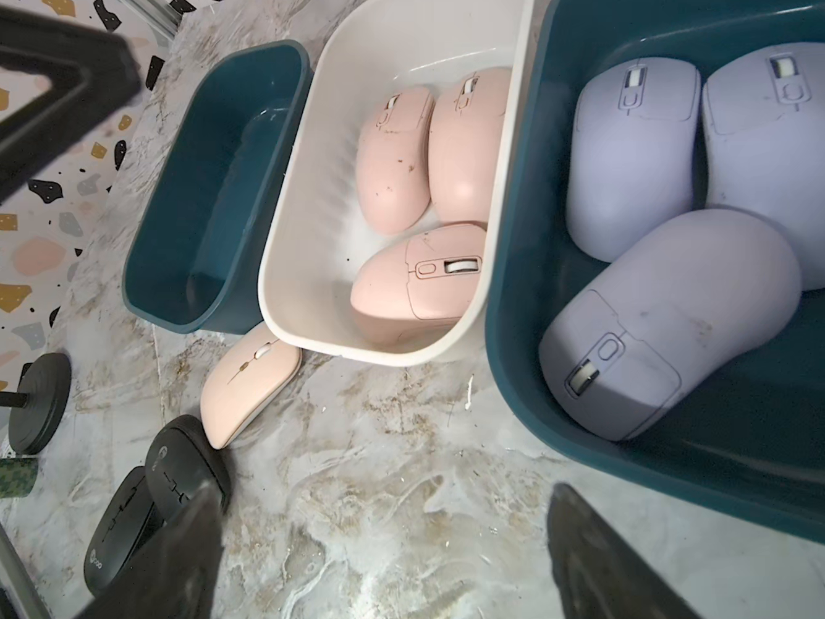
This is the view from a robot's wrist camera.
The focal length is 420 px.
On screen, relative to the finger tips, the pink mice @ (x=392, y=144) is higher.
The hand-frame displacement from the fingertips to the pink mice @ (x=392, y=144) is 2 millimetres right, 33 millimetres up and 234 millimetres forward.
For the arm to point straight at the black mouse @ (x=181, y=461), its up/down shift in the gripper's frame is 183 millimetres down.
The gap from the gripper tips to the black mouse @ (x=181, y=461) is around 296 millimetres.
